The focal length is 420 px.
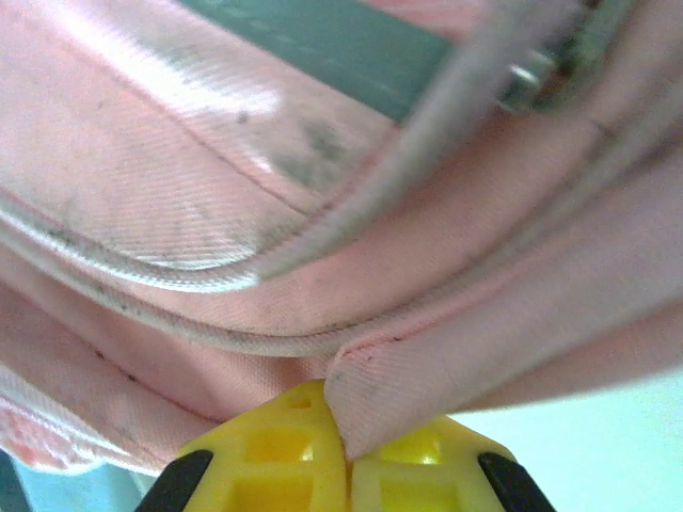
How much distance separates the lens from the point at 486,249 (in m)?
0.079

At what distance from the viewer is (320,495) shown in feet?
0.178

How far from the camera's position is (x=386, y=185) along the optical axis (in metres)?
0.078

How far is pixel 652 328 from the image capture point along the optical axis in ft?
0.252

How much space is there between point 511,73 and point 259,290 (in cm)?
6.6

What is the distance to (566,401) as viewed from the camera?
0.125 m

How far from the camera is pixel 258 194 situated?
0.084 m

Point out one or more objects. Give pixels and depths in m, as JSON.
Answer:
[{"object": "student bag", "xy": [213, 160], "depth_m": 0.087}]

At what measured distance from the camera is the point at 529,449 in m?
0.134

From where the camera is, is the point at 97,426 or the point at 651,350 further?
the point at 97,426

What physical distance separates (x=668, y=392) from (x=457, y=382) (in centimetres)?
8.2

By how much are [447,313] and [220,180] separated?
0.053m

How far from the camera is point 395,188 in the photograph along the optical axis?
0.079 metres

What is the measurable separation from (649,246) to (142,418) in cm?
11.9

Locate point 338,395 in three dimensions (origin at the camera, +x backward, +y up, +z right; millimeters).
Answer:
(-76, -25, 0)

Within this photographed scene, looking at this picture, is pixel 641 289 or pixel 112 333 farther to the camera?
pixel 112 333

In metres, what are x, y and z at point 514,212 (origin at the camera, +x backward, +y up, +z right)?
(-0.078, 0.008, 0.033)
